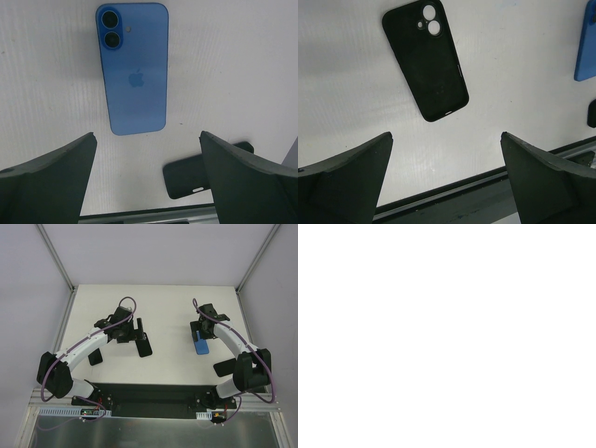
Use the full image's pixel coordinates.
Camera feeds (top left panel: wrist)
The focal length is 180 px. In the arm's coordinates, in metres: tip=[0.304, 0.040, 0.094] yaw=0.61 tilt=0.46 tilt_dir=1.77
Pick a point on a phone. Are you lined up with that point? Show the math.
Phone: at (135, 79)
Where the gripper would land: (136, 101)
Gap right in the picture ≈ -0.001 m
Gap up in the picture ≈ 0.026 m
Picture right, in the arm's axes = (cos(yaw), sin(yaw)) = (cos(0.61), sin(0.61)) = (0.820, 0.573)
Picture up, in the arm's axes = (-sin(yaw), cos(yaw)) = (-0.573, 0.820)
Move = gap right · picture right + gap up · picture up = -0.001 · (0.820, 0.573) + 0.026 · (-0.573, 0.820) = (-0.016, 0.021) m
New position = tip + move = (0.304, 0.040) + (-0.016, 0.021) = (0.288, 0.061) m
Distance to move = √((-0.016)² + 0.021²) = 0.026 m
Lined up (within 0.02 m)? 0.026 ≥ 0.02, so no
